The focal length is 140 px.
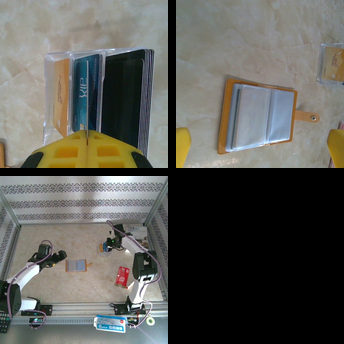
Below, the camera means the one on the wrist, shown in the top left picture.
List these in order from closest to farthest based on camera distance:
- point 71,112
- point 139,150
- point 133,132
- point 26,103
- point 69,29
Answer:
point 139,150, point 133,132, point 71,112, point 69,29, point 26,103

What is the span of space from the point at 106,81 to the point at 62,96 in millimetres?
58

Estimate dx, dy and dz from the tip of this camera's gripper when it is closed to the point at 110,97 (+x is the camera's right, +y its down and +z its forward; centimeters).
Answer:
(2.1, -2.5, 2.3)

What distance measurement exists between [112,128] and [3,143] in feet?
0.675

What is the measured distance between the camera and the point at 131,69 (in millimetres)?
102

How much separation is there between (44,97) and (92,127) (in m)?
0.103

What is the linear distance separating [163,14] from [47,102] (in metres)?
0.182

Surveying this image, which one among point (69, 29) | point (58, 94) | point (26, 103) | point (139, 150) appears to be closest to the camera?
point (139, 150)

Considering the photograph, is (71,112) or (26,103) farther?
(26,103)

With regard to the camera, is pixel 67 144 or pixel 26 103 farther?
pixel 26 103

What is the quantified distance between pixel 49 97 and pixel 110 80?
0.366ft

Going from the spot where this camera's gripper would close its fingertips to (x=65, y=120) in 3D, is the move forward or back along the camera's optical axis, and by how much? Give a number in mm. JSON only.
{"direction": "forward", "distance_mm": 52}

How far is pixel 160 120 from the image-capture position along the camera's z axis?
0.511 ft

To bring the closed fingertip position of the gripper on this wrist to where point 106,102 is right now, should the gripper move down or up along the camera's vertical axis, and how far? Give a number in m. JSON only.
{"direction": "up", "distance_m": 0.020}

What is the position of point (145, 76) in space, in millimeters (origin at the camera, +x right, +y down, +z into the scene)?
(43, -5, 95)

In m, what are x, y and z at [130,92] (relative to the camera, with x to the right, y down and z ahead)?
(0.035, 0.007, 0.102)

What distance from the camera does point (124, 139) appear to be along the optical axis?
0.355ft

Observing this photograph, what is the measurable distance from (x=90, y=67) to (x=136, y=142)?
0.072m

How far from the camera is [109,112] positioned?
116 millimetres

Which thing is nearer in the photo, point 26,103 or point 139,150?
point 139,150

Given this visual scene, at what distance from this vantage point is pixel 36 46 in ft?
0.668

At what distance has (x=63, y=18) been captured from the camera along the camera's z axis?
189 mm

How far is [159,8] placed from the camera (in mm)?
153

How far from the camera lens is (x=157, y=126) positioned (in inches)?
6.18

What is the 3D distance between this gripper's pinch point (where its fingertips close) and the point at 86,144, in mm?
23

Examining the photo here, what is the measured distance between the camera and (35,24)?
203 millimetres

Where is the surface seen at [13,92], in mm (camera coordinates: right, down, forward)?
(-112, 14, 219)
